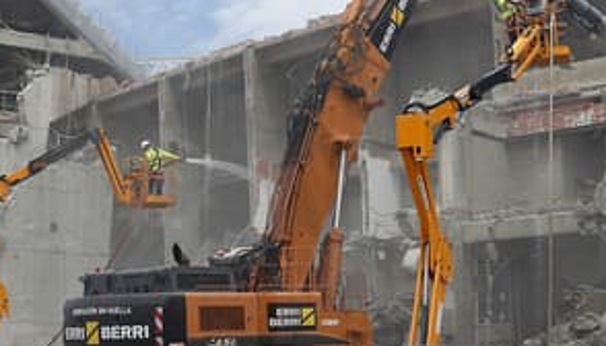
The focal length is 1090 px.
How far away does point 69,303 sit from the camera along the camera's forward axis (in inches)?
581

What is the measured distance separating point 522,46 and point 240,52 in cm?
1958

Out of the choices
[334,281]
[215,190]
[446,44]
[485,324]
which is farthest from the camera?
[215,190]

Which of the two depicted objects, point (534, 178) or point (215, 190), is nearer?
point (534, 178)

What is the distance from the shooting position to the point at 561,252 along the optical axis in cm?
2214

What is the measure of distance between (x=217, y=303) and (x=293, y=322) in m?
1.25

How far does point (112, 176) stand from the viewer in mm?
18217

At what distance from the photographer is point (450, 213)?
22.3 meters

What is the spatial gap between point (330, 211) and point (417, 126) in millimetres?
3475

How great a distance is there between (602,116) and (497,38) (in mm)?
4381

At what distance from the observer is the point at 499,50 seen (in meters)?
25.4

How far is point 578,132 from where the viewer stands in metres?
22.9

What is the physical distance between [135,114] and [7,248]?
381 inches

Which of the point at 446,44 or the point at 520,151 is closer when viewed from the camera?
the point at 520,151

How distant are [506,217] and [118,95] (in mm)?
18327

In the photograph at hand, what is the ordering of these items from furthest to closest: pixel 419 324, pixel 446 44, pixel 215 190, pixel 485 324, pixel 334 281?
pixel 215 190
pixel 446 44
pixel 485 324
pixel 334 281
pixel 419 324

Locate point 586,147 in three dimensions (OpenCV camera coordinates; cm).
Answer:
(601, -54, 2370)

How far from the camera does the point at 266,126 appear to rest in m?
31.5

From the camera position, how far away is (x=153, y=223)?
112ft

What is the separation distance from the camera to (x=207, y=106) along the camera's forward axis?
115 feet

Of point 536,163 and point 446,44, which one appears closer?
point 536,163

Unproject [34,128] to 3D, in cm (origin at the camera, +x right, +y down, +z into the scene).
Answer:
(-804, -133, 3242)

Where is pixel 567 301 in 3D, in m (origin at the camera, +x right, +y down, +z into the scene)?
(5.09, 2.49, 21.34)
